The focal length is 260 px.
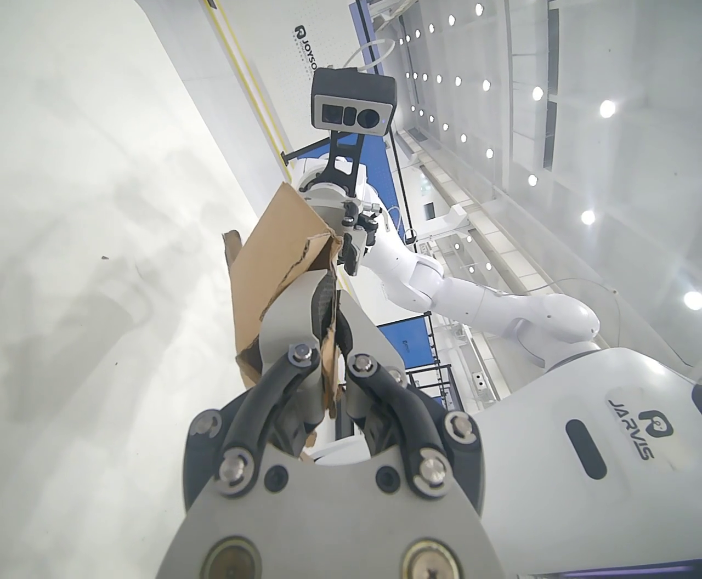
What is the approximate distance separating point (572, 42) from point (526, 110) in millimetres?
1176

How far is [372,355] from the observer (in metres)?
0.094

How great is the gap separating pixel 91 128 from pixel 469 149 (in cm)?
717.5

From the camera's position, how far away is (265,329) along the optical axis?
0.103m

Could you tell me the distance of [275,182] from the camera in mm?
2456

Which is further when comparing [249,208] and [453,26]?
[453,26]

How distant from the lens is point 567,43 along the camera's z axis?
117.98 inches

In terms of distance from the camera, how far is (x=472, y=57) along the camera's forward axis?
4.660 metres

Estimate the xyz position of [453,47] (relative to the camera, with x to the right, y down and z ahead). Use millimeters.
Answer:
(2406, -5013, 4980)

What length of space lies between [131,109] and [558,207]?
18.590 feet

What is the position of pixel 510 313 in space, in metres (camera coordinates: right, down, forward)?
(0.339, 0.037, 0.498)

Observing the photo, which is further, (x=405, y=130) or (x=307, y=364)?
(x=405, y=130)

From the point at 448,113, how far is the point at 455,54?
1182 millimetres

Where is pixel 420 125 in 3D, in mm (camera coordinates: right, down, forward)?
(2306, -4539, 6905)

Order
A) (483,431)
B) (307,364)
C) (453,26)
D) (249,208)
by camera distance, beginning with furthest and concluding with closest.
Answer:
(453,26) → (249,208) → (483,431) → (307,364)

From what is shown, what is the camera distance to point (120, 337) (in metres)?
0.250

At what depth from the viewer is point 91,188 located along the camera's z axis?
25.1 cm

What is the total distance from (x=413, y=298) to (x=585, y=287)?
5276mm

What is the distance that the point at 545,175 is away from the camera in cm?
421.1

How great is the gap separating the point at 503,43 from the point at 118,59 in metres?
6.069

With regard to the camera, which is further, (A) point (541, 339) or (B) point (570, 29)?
(B) point (570, 29)

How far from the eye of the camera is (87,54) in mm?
263

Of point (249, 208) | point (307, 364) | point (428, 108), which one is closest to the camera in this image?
point (307, 364)
